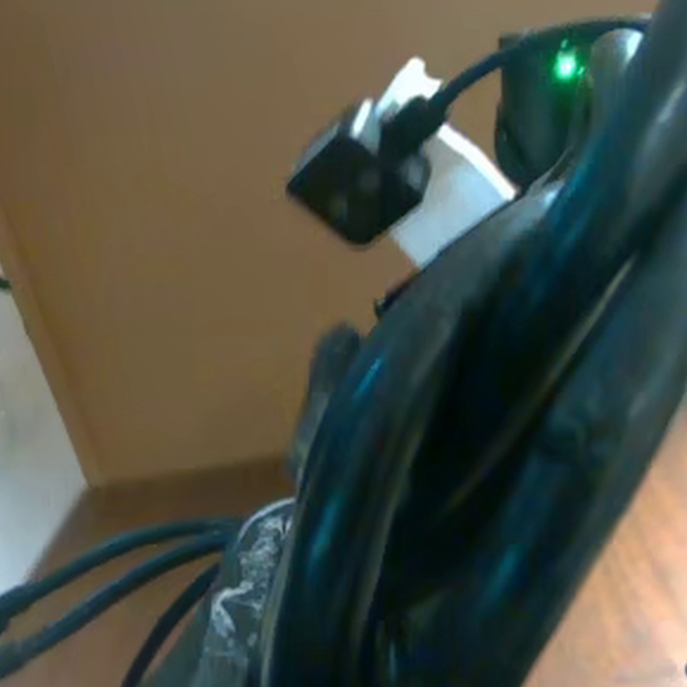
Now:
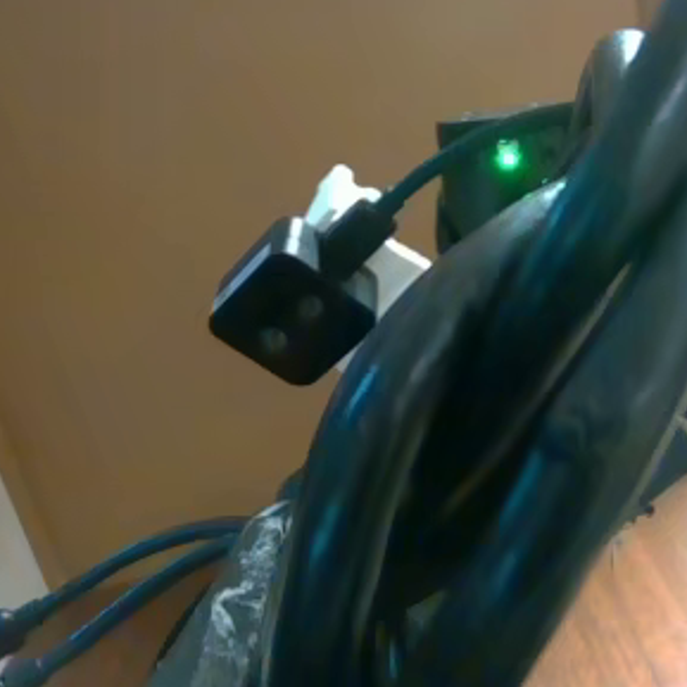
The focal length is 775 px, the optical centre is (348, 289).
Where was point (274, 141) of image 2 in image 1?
[318, 57]
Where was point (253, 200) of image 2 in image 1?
[295, 115]
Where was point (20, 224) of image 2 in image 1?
[68, 129]
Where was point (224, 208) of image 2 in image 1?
[267, 121]
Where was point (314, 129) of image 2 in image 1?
[358, 46]
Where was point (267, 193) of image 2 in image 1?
[309, 108]
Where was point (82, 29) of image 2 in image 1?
out of view
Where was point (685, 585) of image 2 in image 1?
out of view
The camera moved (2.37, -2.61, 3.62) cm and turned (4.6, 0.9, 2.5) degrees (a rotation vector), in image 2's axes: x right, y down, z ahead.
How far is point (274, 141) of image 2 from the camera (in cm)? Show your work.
In image 1: (318, 57)
Lens distortion: small
Corrected for the turn = (318, 57) rotated by (-4.6, -0.9, -2.5) degrees = (298, 125)
Shift in x = 298 - 274 = 24 px
Pixels from centre = 298 - 348 = -50 px
Depth = (focal length * move right - pixels from centre * move ahead) / shift = (775 * 2.37 - (-50) * 3.62) / 24 = (1836.75 - (-181)) / 24 = 2017.75 / 24 = 84.1 cm
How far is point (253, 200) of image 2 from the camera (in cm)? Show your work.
In image 1: (295, 115)
Lens distortion: small
Corrected for the turn = (295, 115) rotated by (-4.6, -0.9, -2.5) degrees = (278, 182)
Shift in x = 278 - 253 = 25 px
Pixels from centre = 278 - 348 = -70 px
Depth = (focal length * move right - pixels from centre * move ahead) / shift = (775 * 2.37 - (-70) * 3.62) / 25 = (1836.75 - (-253.4)) / 25 = 2090.15 / 25 = 83.6 cm
